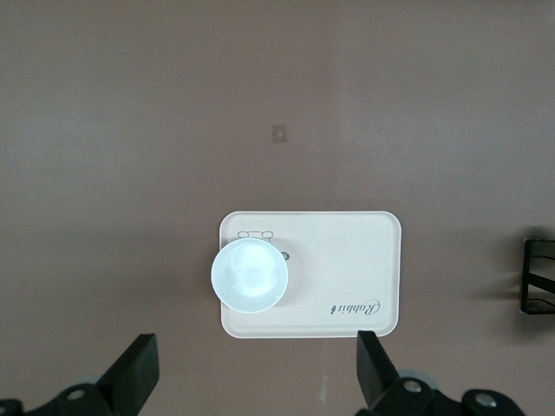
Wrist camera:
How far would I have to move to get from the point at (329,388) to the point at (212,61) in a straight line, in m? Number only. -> 0.597
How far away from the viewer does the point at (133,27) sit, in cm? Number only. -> 53.8
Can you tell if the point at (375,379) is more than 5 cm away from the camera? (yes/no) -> Yes
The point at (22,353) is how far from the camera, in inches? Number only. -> 22.9
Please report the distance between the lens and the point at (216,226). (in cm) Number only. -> 56.8
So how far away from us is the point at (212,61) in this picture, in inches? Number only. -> 21.4
